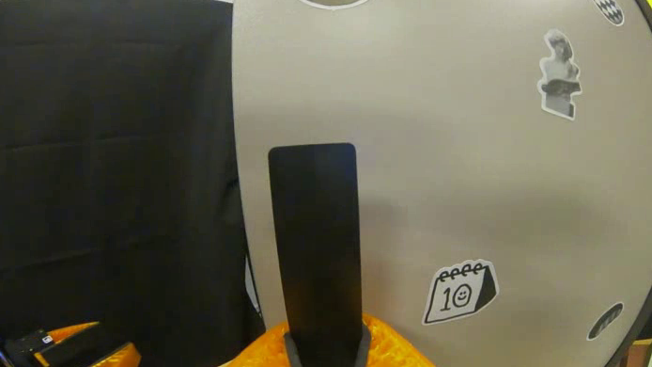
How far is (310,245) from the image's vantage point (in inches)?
4.04

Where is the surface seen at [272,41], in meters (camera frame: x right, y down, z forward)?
(-0.026, -0.079, 0.132)

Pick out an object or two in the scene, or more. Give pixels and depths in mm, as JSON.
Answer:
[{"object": "black door handle", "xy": [314, 248], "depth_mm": 103}, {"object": "cabinet door", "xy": [462, 154], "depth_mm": 122}]

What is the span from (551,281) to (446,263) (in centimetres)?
6.5

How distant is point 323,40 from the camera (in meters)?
0.129

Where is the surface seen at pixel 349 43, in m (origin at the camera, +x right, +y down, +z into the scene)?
(0.010, -0.074, 0.127)

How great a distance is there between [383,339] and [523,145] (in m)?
0.115

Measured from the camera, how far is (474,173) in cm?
12.1

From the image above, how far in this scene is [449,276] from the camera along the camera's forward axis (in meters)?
0.127

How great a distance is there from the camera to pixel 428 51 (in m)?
0.120

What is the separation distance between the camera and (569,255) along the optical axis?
116 mm

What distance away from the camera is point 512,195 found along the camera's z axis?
0.119 meters

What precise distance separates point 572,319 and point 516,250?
0.076 metres

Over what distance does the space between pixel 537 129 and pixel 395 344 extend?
126mm

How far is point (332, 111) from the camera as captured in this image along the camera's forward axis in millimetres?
131

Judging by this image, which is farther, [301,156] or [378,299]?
[378,299]
